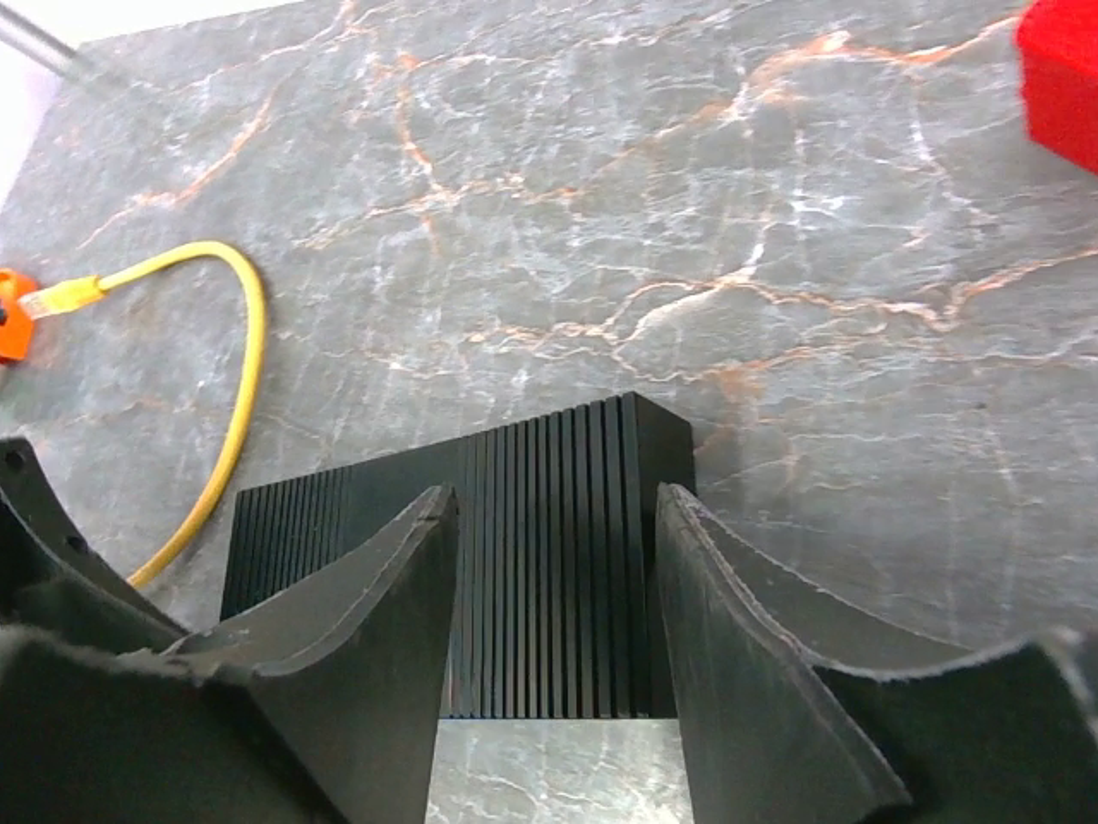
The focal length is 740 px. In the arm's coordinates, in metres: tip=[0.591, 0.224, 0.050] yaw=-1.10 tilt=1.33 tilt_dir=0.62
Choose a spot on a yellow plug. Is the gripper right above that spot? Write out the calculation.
Yellow plug: at (72, 292)
Spot straight below the gripper: (580, 510)
Offset right in the picture ≈ -0.302 m
Offset up in the picture ≈ 0.161 m
Picture right, in the arm's axes = (cos(yaw), sin(yaw)) = (cos(-1.10), sin(-1.10)) = (0.454, -0.891)
Picture up, in the arm's axes = (-sin(yaw), cos(yaw)) = (0.891, 0.454)
Move = offset right * picture right + offset up * picture up = -0.302 * (0.454, -0.891) + 0.161 * (0.891, 0.454) = (0.006, 0.342) m
Goal = tip + move = (0.591, 0.224) + (0.006, 0.342) = (0.597, 0.566) m
Length of the move = sqrt(0.006^2 + 0.342^2) = 0.342 m
Lined up (within 0.02 m)? 0.342 >= 0.02, so no
